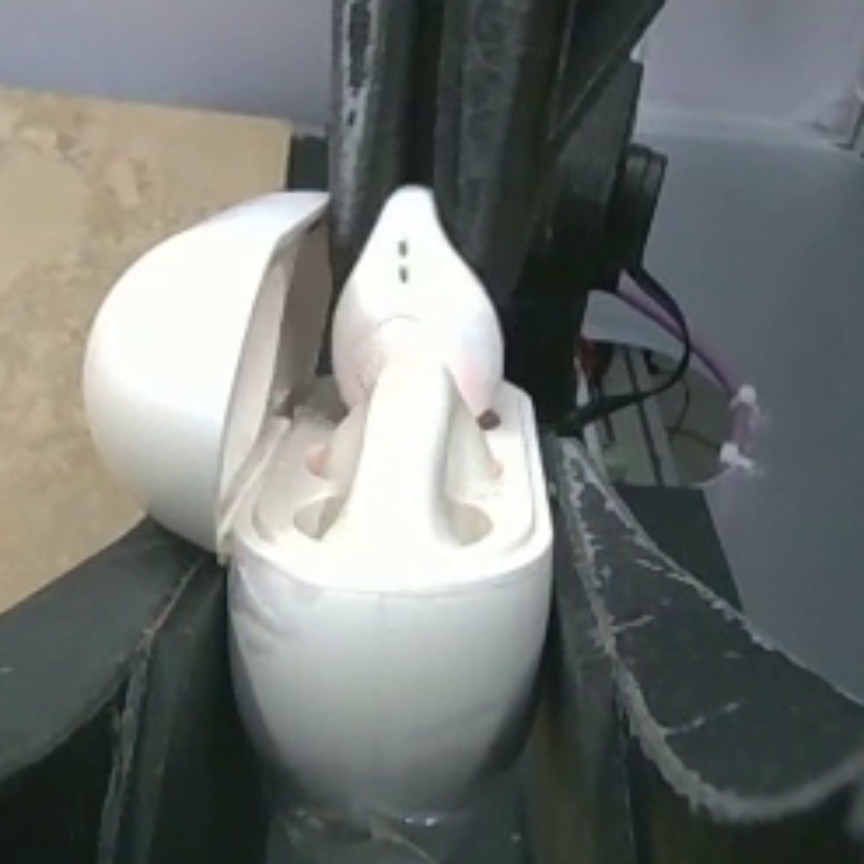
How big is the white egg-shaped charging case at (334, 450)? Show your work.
True size ≈ 5.0 cm
Opposite edges: (212, 221), (501, 764)
Size in the image = sqrt((501 - 212)^2 + (764 - 221)^2) = 615 px
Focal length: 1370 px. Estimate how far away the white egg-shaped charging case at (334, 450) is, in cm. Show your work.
Distance from the camera = focal length * true size / size in the image = 1370 * 5.0 / 615 = 11.1 cm
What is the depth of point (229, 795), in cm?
9.8
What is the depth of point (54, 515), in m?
0.446
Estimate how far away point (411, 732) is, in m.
0.093
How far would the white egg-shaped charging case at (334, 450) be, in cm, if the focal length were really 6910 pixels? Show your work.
Distance from the camera = focal length * true size / size in the image = 6910 * 5.0 / 615 = 56.2 cm
